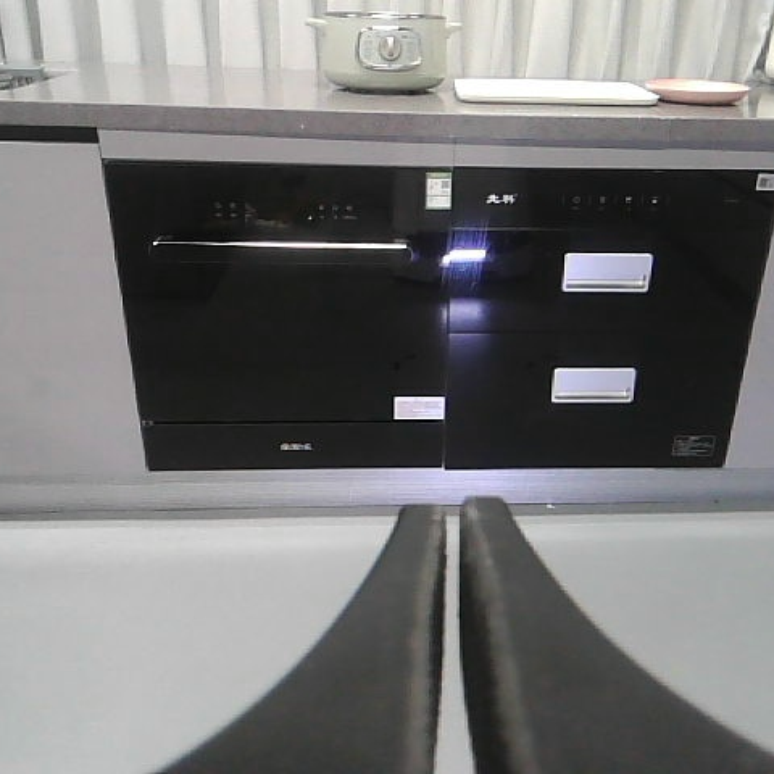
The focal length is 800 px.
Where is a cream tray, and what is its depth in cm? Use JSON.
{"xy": [555, 92], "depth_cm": 158.4}
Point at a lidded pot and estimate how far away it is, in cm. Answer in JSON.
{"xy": [382, 50], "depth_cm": 145.7}
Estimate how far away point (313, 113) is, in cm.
132.0
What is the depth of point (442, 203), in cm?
140.6
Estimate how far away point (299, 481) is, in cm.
163.8
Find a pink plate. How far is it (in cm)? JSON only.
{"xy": [699, 92], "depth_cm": 148.4}
